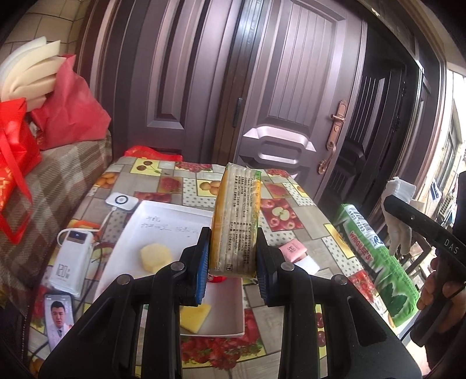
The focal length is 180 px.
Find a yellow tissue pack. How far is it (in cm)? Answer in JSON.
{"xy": [235, 223], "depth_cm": 10.6}
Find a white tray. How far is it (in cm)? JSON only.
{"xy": [172, 225], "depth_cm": 43.7}
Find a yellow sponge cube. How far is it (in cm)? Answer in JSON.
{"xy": [191, 316], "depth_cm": 23.5}
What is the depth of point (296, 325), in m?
0.046
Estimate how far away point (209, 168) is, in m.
0.751
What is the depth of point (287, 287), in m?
0.069
